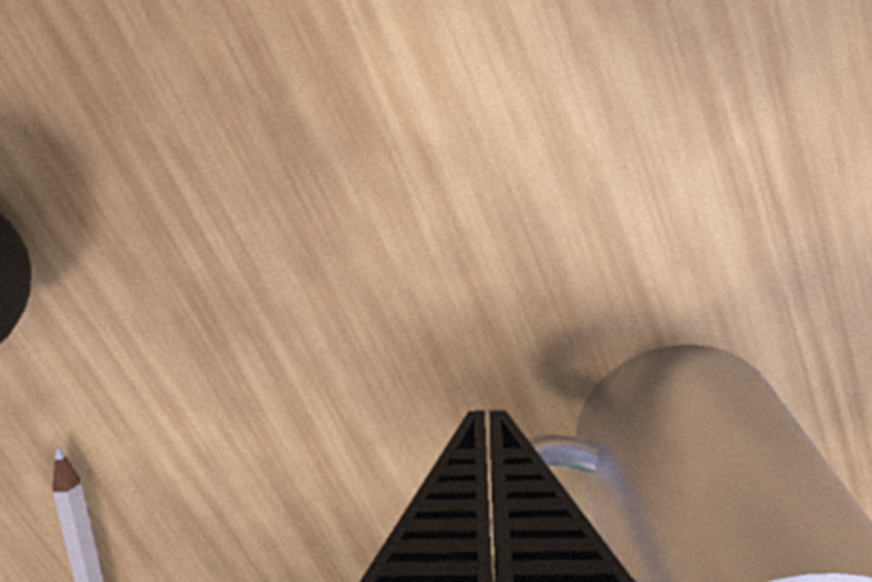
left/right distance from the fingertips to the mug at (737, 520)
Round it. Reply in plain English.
From here, 6 cm right.
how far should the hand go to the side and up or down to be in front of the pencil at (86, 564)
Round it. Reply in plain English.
Adjust 14 cm left and 15 cm down.
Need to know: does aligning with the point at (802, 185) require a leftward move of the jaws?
no
